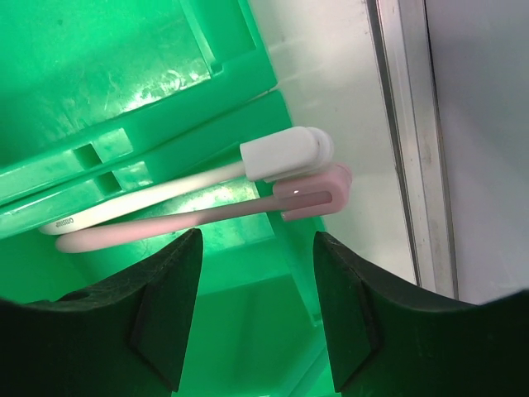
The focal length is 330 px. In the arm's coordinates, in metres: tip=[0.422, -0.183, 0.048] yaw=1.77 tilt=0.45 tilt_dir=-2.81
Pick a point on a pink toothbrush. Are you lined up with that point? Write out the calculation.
Pink toothbrush: at (316, 194)
Spot straight below the gripper: (261, 202)
Gap right in the image ≈ 0.023 m
Gap up in the image ≈ 0.030 m
Image right, in the arm's axes = (cos(yaw), sin(yaw)) = (cos(1.77), sin(1.77)) = (-0.198, 0.980)
Image up, in the arm's axes = (-sin(yaw), cos(yaw)) = (-0.980, -0.198)
Move = gap right * image right + gap up * image up = 0.023 * (-0.198, 0.980) + 0.030 * (-0.980, -0.198) = (-0.034, 0.017) m
Goal = tip + move = (0.422, -0.183) + (-0.034, 0.017) = (0.388, -0.166) m
Length of the move = sqrt((-0.034)^2 + 0.017^2) = 0.038 m
Lined up (within 0.02 m)? 0.038 >= 0.02, so no
